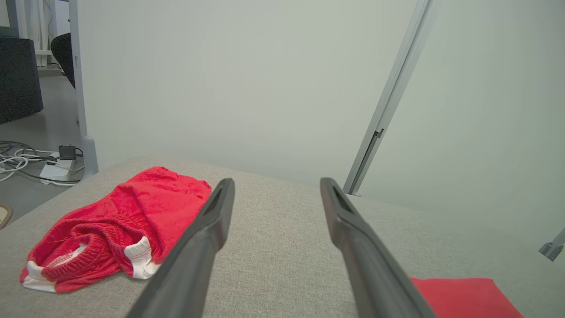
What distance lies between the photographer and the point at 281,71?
67.0cm

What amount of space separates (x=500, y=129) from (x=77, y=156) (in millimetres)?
1828

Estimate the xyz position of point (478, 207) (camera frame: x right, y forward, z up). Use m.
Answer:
(0.806, 0.860, -0.156)

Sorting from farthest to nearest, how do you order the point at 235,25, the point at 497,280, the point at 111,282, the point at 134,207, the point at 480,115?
the point at 480,115, the point at 235,25, the point at 497,280, the point at 134,207, the point at 111,282

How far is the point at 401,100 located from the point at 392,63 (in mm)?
124

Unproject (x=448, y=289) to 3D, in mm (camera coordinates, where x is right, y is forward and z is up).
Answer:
(208, 262, -151)

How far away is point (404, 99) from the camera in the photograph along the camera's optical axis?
2.327 feet

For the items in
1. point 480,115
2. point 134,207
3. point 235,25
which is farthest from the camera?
point 480,115

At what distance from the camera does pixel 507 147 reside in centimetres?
75.6

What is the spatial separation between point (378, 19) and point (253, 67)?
1.292 ft

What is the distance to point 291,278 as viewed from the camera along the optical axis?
264mm

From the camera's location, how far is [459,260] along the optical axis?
0.373m

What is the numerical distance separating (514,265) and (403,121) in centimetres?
48.9

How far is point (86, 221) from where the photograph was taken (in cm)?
23.6

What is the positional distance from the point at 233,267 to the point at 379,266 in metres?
0.234

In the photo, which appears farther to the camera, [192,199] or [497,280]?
[497,280]

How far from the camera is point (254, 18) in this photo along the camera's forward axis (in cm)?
61.2

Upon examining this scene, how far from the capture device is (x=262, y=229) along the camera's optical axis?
328 millimetres

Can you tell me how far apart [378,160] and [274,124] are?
0.402m

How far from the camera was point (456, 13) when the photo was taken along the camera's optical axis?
1.972 ft

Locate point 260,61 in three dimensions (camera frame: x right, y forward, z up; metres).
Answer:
(-0.067, 0.658, 0.332)

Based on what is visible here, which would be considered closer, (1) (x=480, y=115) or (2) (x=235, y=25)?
(2) (x=235, y=25)

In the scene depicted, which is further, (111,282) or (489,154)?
(489,154)
